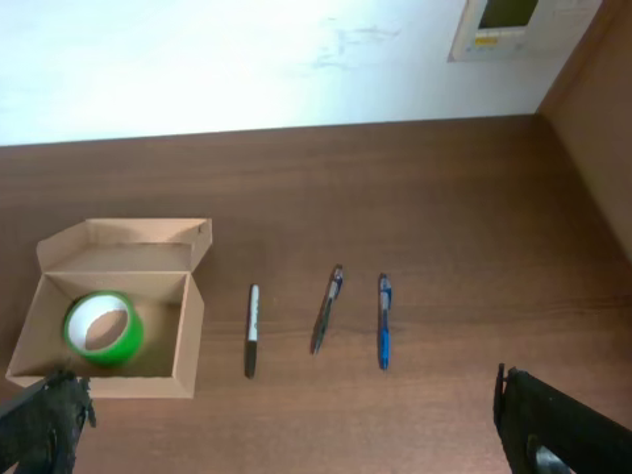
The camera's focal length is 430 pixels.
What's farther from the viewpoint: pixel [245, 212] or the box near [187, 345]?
Farther: pixel [245, 212]
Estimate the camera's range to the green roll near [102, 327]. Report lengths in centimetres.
About 58.7 centimetres from the camera.
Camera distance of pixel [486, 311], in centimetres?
I'd say 63.1 centimetres.
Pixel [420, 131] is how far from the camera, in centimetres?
Roughly 83.3 centimetres.
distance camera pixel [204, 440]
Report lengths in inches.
20.4 inches from the camera.
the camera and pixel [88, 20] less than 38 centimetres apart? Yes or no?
No.
